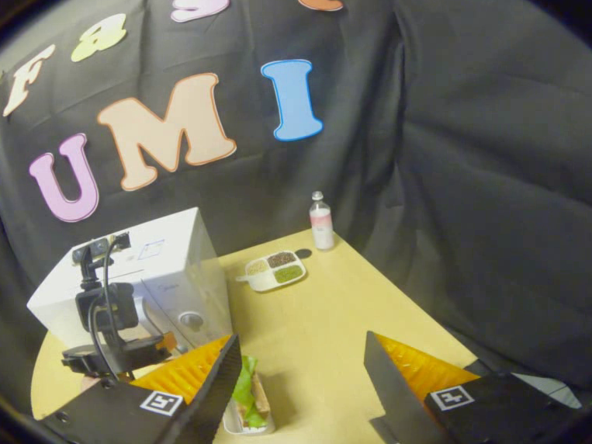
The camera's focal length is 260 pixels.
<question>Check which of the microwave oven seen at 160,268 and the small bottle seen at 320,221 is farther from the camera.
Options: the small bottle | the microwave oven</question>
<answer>the small bottle</answer>
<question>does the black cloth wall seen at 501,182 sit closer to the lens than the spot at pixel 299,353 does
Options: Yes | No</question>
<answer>No</answer>
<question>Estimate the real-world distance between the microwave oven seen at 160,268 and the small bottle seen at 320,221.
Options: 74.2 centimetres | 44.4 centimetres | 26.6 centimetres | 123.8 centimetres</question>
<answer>44.4 centimetres</answer>
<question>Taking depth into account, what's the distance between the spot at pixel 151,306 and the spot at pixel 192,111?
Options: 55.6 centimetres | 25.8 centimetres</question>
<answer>55.6 centimetres</answer>
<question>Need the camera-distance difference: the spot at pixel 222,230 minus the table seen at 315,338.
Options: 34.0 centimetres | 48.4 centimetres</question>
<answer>34.0 centimetres</answer>
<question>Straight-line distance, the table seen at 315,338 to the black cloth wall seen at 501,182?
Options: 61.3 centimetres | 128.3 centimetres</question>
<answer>61.3 centimetres</answer>
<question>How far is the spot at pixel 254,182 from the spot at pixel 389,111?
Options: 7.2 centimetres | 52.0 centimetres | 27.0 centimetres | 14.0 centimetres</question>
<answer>52.0 centimetres</answer>
